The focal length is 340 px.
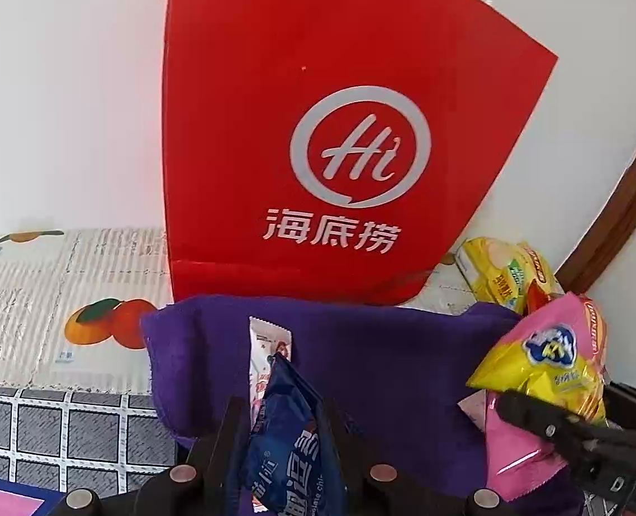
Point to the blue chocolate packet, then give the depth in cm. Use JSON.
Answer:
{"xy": [293, 469], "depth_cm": 9.8}

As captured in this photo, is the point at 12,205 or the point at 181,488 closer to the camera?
the point at 181,488

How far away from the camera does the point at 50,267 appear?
254 mm

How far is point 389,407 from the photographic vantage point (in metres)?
0.244

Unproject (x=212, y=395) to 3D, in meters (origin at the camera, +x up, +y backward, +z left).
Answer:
(-0.089, -0.205, 0.069)

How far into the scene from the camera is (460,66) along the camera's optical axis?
162mm

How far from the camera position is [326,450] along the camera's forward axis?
90 millimetres

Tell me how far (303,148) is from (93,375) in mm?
211

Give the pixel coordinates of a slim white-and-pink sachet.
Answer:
(267, 347)

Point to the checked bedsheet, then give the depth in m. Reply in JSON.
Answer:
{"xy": [24, 425], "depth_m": 0.147}

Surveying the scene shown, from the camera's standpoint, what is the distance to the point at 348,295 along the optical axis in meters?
0.292

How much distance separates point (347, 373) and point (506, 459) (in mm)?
139

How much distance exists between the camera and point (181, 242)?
225mm

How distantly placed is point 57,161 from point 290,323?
0.267 metres

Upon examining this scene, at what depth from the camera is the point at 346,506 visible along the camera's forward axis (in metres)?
0.064

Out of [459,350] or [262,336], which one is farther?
[459,350]

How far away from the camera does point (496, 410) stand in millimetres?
160

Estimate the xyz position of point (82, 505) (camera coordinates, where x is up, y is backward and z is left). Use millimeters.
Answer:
(-53, -48, 52)

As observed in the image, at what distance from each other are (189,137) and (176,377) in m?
0.140

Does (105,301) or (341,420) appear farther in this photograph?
(105,301)
